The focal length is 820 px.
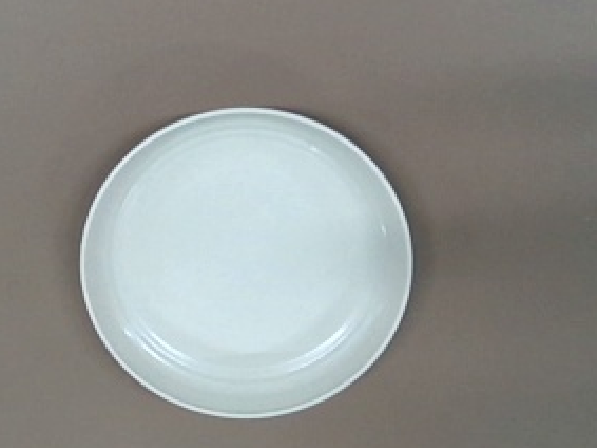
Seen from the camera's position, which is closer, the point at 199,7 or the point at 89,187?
the point at 199,7

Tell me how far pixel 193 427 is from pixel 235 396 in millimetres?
46

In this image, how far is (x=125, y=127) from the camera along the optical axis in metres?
0.480

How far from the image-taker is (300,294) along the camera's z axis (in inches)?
20.35

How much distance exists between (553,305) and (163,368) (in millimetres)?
250

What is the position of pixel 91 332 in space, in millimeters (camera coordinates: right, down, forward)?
(-134, 70, 522)

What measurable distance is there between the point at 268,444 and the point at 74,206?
0.206 m

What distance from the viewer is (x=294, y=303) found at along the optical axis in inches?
20.42

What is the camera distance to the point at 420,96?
48.5 centimetres

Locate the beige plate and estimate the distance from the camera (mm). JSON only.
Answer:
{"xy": [119, 309], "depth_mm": 504}

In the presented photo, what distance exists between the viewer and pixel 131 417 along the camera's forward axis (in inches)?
21.37

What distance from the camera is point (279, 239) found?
19.88 inches

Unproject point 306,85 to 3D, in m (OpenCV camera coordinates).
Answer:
(0.004, -0.081, 0.479)

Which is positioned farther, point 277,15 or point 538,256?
point 538,256

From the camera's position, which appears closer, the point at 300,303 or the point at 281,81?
the point at 281,81

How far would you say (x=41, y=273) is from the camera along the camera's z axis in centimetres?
50.7

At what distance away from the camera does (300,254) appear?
50.9 cm

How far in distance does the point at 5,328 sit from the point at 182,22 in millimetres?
227
